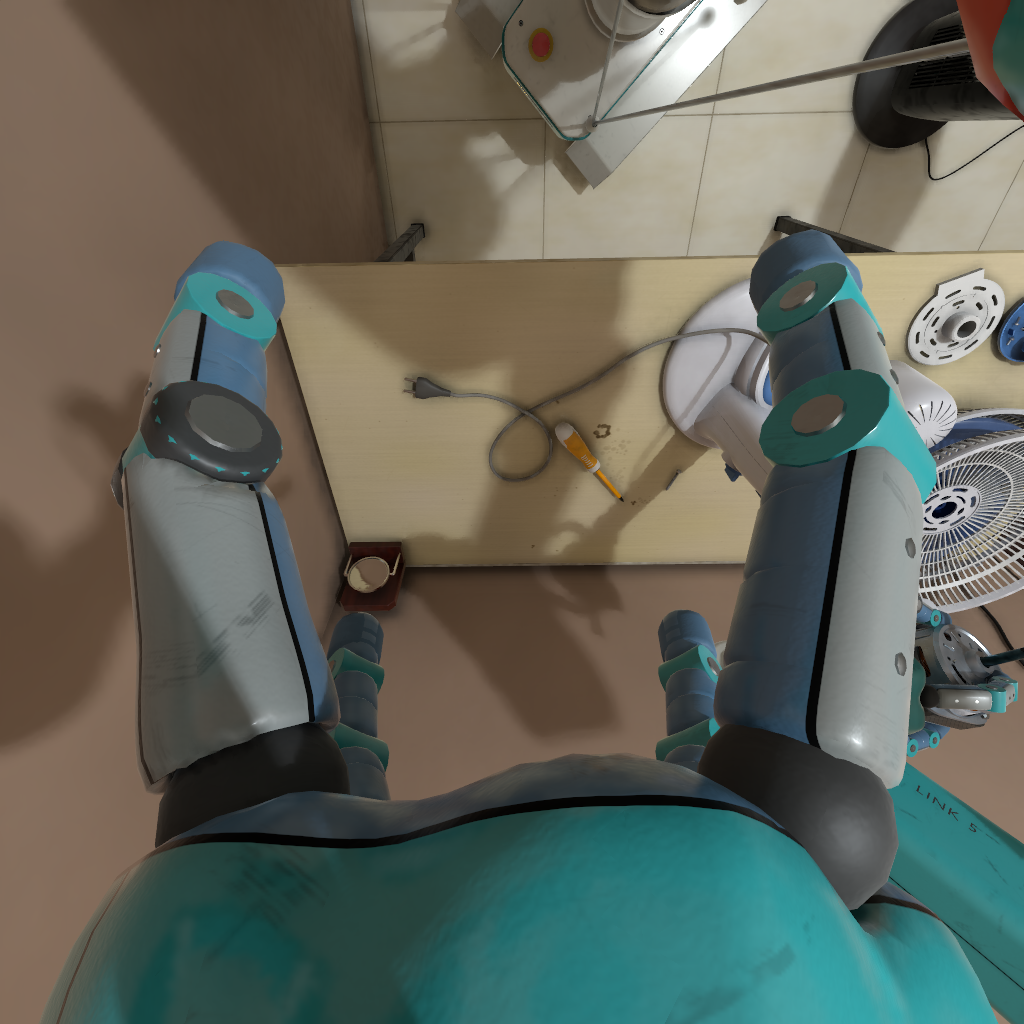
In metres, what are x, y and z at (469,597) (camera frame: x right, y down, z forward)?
(-0.081, 0.163, 0.934)

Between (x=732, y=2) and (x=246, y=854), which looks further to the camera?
(x=732, y=2)

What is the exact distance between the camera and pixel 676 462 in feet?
2.733

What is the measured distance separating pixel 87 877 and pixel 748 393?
2.843ft

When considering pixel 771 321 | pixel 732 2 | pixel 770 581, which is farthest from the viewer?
pixel 732 2

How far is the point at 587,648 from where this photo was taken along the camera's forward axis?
83.8 centimetres

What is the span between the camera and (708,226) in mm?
1321

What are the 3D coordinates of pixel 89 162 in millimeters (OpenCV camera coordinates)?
(-347, -287, 404)

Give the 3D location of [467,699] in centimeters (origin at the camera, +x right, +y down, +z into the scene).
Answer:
(-7.0, 29.3, 76.7)

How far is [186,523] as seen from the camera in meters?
0.051

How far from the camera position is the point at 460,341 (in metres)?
0.708

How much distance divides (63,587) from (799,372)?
1.633 feet

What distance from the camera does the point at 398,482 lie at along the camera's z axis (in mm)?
860

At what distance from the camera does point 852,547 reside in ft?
0.159

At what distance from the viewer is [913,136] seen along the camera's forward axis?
1181 millimetres

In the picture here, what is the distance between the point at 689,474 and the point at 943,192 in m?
1.191

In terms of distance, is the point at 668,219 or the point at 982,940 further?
the point at 668,219

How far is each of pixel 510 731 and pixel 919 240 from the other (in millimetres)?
1659

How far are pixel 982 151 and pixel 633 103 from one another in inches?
36.14

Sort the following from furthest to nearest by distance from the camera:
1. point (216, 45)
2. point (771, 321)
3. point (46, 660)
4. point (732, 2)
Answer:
1. point (732, 2)
2. point (216, 45)
3. point (46, 660)
4. point (771, 321)

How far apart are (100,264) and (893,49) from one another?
1587 millimetres

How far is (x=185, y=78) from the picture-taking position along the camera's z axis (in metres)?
0.523
